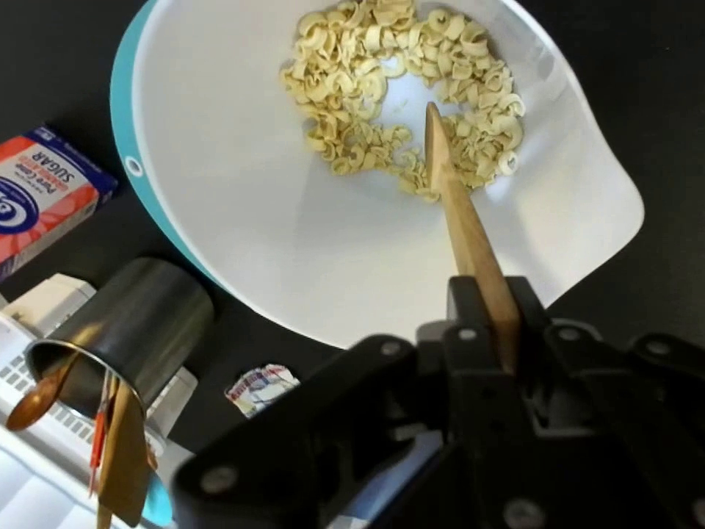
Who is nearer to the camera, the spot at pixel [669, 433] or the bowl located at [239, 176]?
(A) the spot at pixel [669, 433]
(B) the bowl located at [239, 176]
A
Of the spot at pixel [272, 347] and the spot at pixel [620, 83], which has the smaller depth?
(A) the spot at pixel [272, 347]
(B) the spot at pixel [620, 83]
B
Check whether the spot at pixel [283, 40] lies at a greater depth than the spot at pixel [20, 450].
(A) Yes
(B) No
B
